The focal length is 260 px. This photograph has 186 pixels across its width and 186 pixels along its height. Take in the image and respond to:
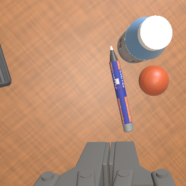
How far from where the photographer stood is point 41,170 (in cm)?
35.9

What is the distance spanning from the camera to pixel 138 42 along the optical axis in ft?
0.825

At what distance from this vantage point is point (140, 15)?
350 mm

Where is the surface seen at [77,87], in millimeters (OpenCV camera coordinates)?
(-20, -7, 353)

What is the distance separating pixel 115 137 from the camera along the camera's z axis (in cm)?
35.9

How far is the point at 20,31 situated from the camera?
0.348 metres

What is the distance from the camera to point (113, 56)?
0.341m

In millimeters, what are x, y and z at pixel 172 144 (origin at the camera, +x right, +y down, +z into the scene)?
(113, 74, 362)

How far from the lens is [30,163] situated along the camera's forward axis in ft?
1.175

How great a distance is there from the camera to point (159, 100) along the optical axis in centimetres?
35.7

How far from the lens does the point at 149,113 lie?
358 mm
